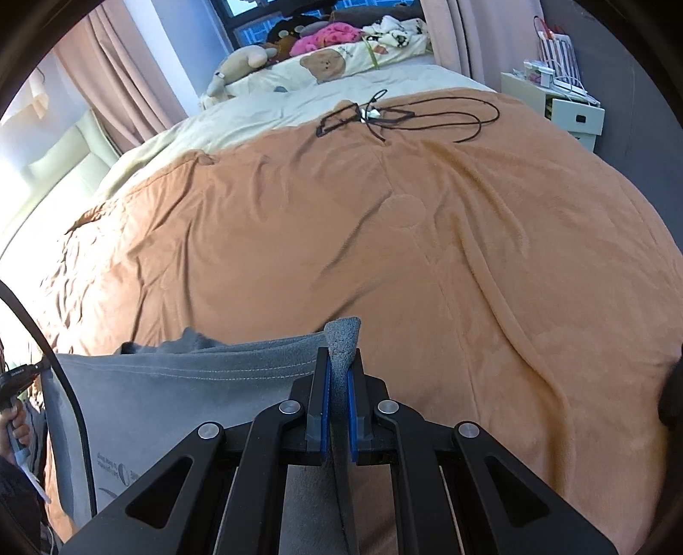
Input: What distance separates the blanket at pixel column 470, row 256 from the camera in cm? Number only.
Output: 28.0
Input: Estimate, in the real 3D scene, the distance from the bear-print pillow at pixel column 333, row 63 to the point at column 484, row 411. Answer in cm. Number only.
Output: 141.2
Input: How far does the bear-print pillow at pixel column 333, row 63 lie from the point of view of this shot in cm? Number only.
Output: 101.1
Input: Please tell me the depth of the point at column 535, row 265 as seen from the camera. Answer in cm. Number only.
Output: 24.3
Input: Which object lies further away from the lens, the point at column 160, row 277 or the point at column 484, row 411?
Output: point at column 160, row 277
Input: Need the camera-distance difference: the point at column 321, row 297 minus the point at column 297, row 407. Answer in cm. Number only.
Output: 23.1
Input: In three-dimensional space, how far apart are the blanket at pixel column 470, row 256 and the point at column 321, row 297 in cm? Number only.
Output: 17.4
